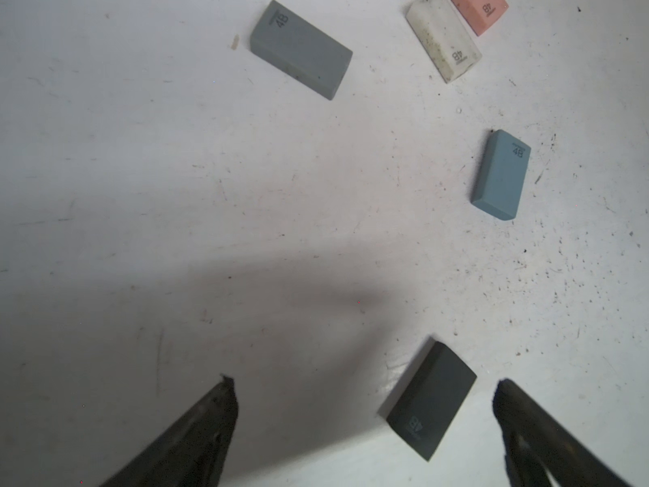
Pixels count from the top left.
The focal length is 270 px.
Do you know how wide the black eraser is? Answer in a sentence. It measures about 1.0 inches.
